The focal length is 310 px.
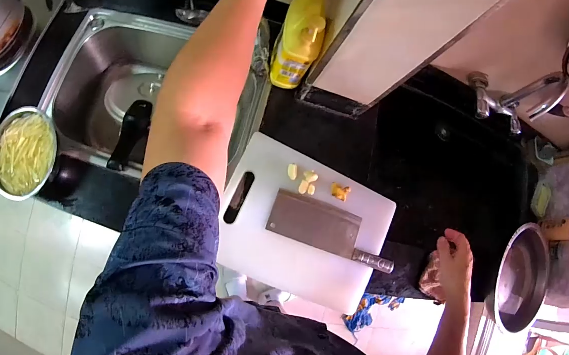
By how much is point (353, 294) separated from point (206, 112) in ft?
1.666

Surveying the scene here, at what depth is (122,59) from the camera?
0.772 m

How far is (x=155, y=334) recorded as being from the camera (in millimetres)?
141

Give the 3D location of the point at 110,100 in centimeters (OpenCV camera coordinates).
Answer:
(-43.0, -18.8, 66.5)

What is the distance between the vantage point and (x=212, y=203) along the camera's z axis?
0.791 ft

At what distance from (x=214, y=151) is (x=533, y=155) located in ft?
3.539

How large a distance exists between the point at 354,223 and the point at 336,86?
0.283m

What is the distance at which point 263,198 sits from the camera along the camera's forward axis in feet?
2.025

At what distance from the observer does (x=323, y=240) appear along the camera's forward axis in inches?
24.27

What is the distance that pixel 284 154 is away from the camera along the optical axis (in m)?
0.629

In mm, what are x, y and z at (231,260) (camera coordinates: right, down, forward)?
(-100, 162, 580)

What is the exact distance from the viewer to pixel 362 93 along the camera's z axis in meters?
0.582

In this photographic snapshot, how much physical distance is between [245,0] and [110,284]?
31.0cm

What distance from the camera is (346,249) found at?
2.029 ft

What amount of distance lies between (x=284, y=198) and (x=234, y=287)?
29.67 inches

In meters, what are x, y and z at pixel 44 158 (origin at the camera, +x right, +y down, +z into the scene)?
(-0.473, -0.030, 0.476)

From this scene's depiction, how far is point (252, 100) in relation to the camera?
2.228 feet
